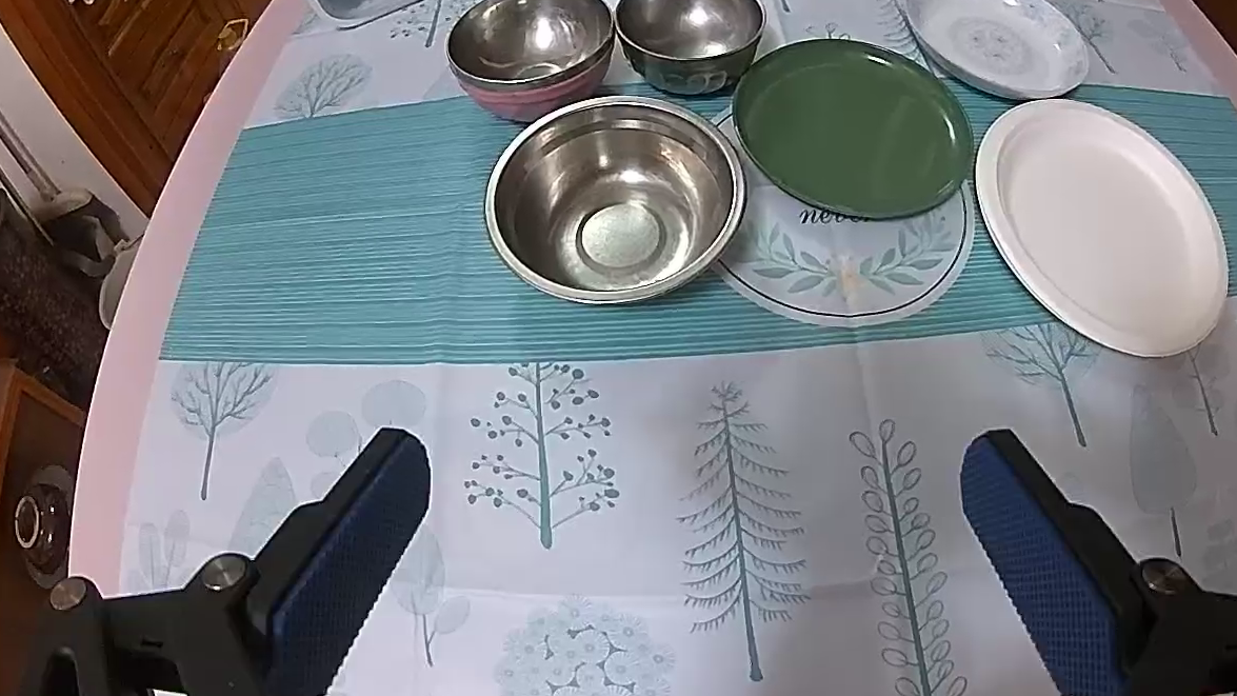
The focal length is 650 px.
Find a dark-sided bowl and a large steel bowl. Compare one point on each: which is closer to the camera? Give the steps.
Dark-sided bowl: pixel (690, 36), depth ~ 47.7 cm
Large steel bowl: pixel (616, 199), depth ~ 41.9 cm
Comparison: 41.9 < 47.7
Closer: large steel bowl
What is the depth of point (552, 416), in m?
0.343
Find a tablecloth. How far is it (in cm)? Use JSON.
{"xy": [358, 257], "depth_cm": 40.1}
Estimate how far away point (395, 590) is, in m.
0.285
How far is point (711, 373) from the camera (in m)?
0.357
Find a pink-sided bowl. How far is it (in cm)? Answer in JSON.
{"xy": [532, 52], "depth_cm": 45.8}
